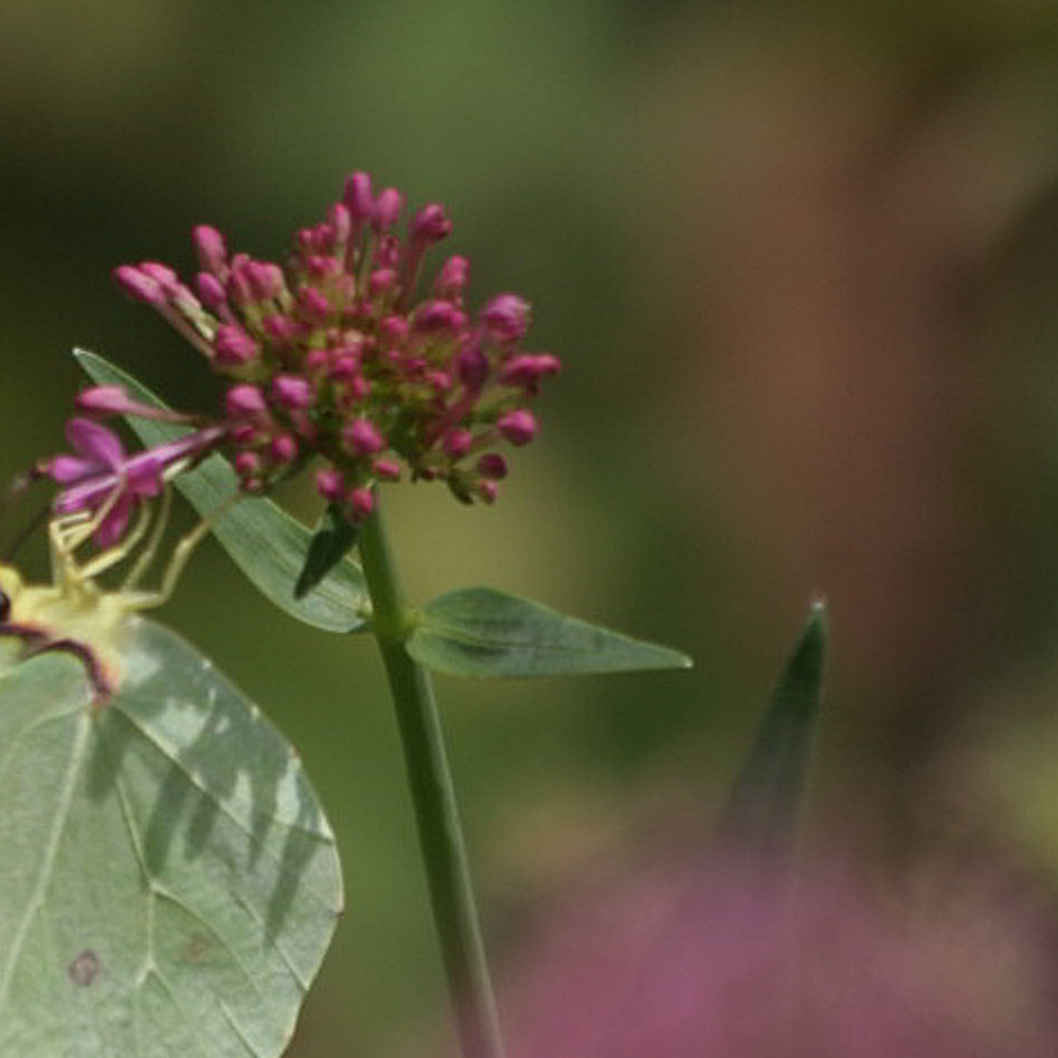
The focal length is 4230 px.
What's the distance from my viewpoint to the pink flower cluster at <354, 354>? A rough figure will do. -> 8 inches
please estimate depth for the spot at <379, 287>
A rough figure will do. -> 9 inches
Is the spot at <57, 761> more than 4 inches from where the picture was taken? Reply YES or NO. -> YES
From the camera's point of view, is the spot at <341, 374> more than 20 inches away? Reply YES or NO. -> NO
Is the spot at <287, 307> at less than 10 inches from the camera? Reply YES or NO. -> YES
